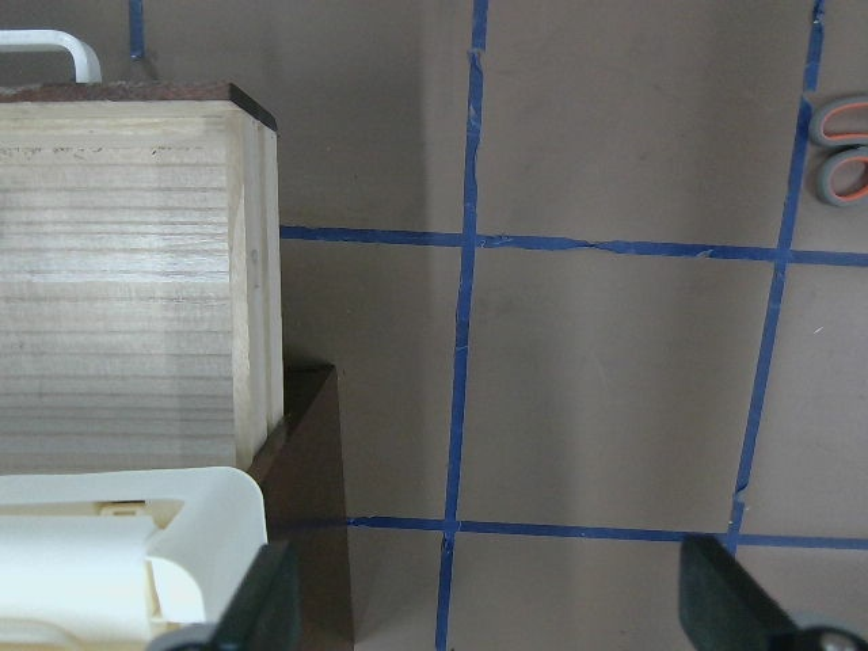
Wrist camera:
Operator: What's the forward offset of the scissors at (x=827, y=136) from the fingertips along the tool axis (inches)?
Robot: 12.3 in
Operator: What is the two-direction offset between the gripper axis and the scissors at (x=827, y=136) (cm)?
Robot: right 27.3 cm, up 16.8 cm
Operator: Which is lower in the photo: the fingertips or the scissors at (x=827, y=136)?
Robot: the fingertips
